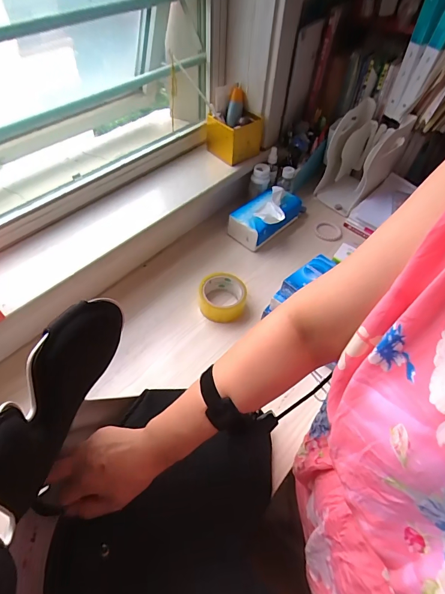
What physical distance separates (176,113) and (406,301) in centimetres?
105.7

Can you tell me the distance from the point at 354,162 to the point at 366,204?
19.7 centimetres

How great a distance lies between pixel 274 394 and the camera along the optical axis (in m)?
0.41

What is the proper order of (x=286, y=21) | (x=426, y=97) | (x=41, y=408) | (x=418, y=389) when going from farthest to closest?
(x=426, y=97), (x=286, y=21), (x=41, y=408), (x=418, y=389)

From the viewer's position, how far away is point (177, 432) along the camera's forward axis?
0.41 meters

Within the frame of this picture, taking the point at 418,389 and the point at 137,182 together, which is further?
the point at 137,182

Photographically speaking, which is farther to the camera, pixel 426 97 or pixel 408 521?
pixel 426 97

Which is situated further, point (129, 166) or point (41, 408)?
point (129, 166)

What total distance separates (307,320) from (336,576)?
0.29 meters

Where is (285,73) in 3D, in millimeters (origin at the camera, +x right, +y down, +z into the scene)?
(149, -528, 827)

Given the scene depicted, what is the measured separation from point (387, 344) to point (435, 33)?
2.758 ft

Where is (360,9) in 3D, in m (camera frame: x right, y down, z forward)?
(0.351, -0.730, 0.890)

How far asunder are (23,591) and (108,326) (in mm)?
326

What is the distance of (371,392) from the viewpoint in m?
0.29

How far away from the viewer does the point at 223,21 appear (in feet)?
2.57

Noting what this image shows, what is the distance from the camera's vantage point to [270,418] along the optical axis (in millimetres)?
437

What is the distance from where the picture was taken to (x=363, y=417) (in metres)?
0.29

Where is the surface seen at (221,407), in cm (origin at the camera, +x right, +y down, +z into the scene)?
(-0.2, 12.6, 40.2)

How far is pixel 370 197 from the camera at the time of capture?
3.144 feet

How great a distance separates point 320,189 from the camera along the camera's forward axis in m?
1.01

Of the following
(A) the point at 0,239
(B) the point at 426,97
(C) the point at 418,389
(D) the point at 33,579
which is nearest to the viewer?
(C) the point at 418,389

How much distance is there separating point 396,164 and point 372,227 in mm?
270

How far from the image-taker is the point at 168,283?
794 millimetres
